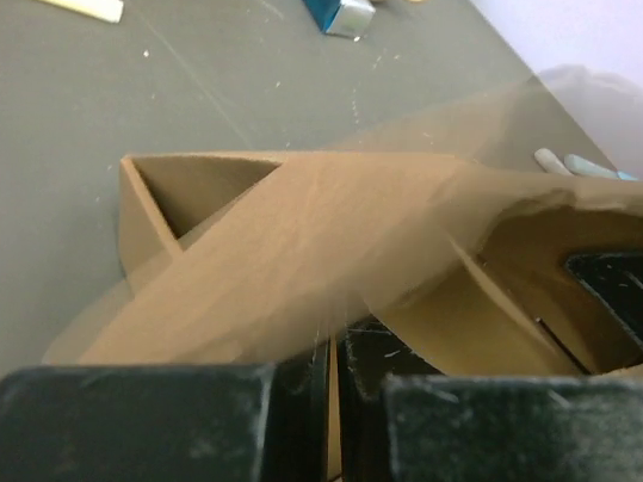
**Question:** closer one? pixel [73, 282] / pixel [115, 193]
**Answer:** pixel [73, 282]

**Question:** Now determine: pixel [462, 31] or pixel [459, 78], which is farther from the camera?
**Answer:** pixel [462, 31]

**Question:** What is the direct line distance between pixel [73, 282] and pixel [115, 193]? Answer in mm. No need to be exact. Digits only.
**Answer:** 65

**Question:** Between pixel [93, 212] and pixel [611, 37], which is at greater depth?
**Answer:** pixel [611, 37]

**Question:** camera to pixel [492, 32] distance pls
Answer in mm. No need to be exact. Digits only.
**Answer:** 738

